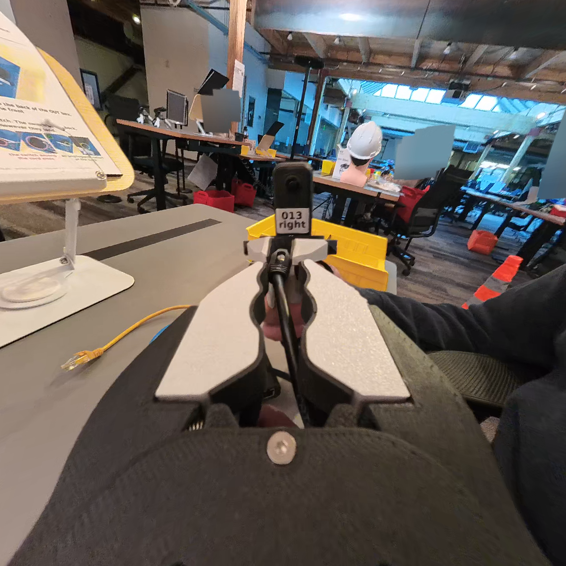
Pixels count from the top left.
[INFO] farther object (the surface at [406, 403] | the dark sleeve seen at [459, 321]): the dark sleeve seen at [459, 321]
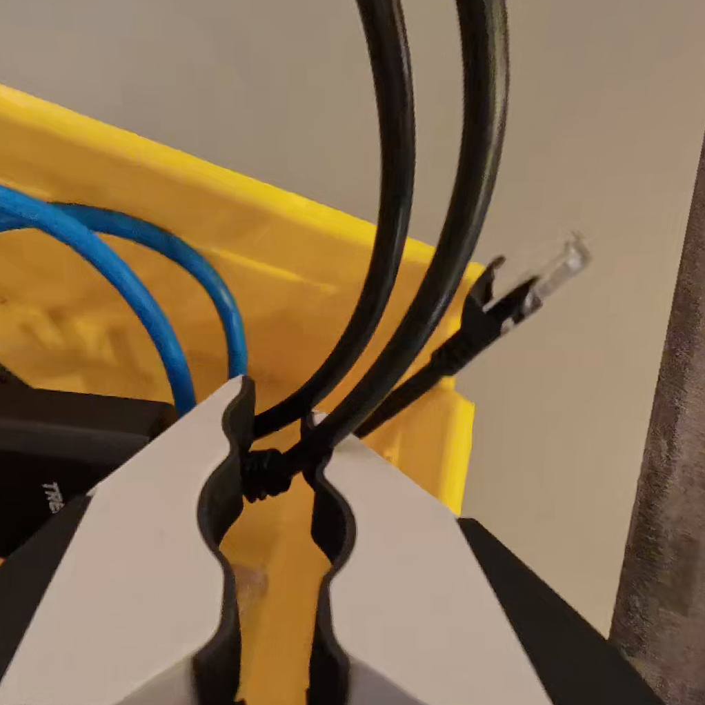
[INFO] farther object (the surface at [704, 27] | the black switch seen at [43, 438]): the surface at [704, 27]
